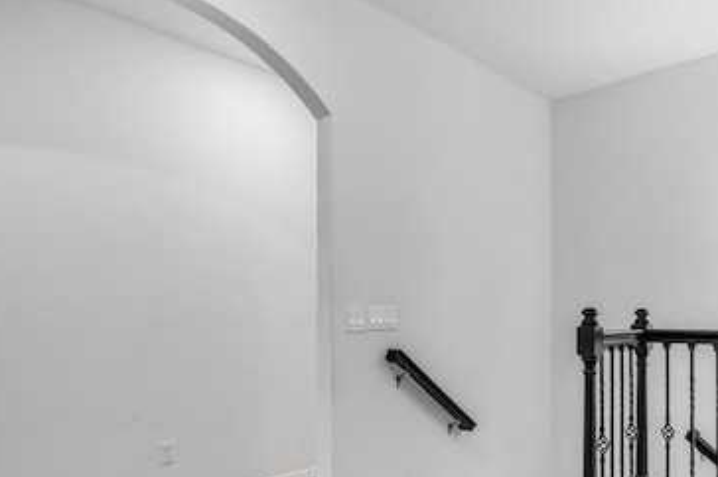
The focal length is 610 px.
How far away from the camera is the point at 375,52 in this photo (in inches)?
123

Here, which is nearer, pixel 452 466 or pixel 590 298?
pixel 452 466

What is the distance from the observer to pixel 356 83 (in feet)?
9.78

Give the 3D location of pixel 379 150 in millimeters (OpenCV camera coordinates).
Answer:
(116, -414, 3028)

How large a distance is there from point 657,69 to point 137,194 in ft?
10.3

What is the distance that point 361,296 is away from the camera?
9.41 ft

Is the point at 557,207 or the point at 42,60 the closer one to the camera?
the point at 42,60

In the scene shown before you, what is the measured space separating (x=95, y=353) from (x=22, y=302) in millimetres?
404

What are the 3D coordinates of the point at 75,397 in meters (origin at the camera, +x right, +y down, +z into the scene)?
(-1.36, 0.79, 3.10)

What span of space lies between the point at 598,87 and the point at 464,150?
119 centimetres

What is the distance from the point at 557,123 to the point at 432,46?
1.30 metres

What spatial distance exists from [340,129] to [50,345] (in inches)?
67.6

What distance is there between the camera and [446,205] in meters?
3.39

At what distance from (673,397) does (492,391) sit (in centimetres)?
111

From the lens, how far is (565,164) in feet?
13.7

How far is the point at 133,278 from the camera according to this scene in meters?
3.36

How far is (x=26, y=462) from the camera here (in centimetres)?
291

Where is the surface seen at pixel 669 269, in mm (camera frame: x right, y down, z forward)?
(1900, 183, 3532)

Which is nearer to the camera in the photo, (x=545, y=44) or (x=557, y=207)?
(x=545, y=44)

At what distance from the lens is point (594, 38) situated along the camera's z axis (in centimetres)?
334

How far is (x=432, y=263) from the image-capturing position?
326 cm
